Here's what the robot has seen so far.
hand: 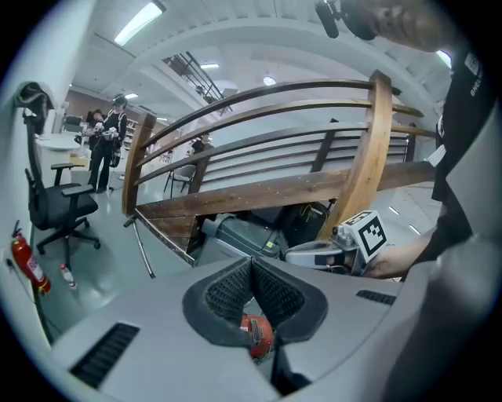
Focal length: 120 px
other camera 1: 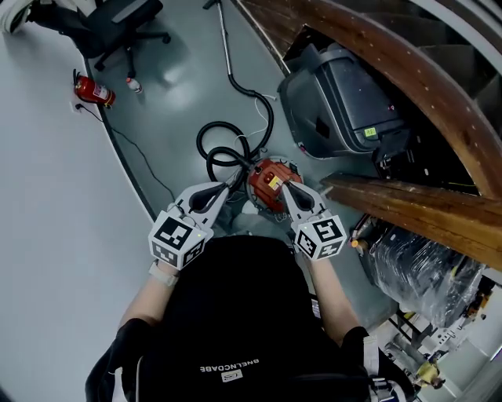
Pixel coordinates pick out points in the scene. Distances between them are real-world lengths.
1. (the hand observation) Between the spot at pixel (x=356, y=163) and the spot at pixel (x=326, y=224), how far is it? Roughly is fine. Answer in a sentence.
The Euclidean distance from the spot at pixel (x=326, y=224) to the spot at pixel (x=356, y=163) measures 465 mm.
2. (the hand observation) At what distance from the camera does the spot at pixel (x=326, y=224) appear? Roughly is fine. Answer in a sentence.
The spot at pixel (x=326, y=224) has a depth from the camera of 729 mm.
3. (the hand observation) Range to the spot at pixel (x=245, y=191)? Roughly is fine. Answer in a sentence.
The spot at pixel (x=245, y=191) has a depth from the camera of 882 mm.
